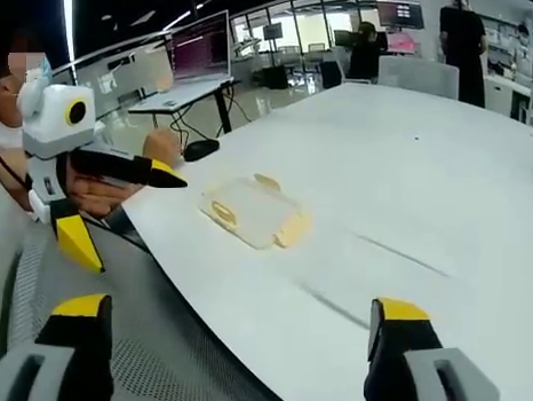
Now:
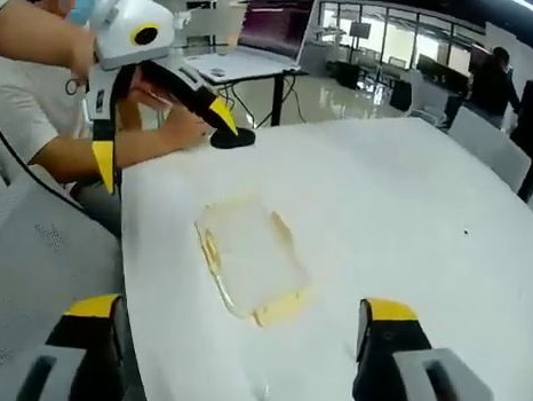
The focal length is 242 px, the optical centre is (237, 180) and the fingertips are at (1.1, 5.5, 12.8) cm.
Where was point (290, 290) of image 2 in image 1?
[293, 215]
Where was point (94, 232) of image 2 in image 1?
[129, 250]
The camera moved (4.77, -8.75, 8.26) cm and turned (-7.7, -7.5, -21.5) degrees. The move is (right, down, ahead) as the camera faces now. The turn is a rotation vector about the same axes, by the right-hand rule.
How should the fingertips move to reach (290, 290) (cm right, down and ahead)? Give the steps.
In image 1: (293, 215)
Lens distortion: too large to triangulate
Depth ≈ 26.3 cm
Right of the camera ≈ 6.4 cm
Down from the camera ≈ 13.1 cm
Offset = (right, down, depth) - fingertips = (6.4, 13.1, 26.3) - (1.1, 5.5, 12.8) = (5.3, 7.6, 13.5) cm
Between the fingers? no
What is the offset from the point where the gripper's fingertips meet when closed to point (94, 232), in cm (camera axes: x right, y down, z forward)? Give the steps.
In image 1: (129, 250)
Lens distortion: too large to triangulate
Depth ≈ 28.9 cm
Right of the camera ≈ -19.9 cm
Down from the camera ≈ 7.1 cm
Offset = (right, down, depth) - fingertips = (-19.9, 7.1, 28.9) - (1.1, 5.5, 12.8) = (-21.0, 1.6, 16.1) cm
Between the fingers? no
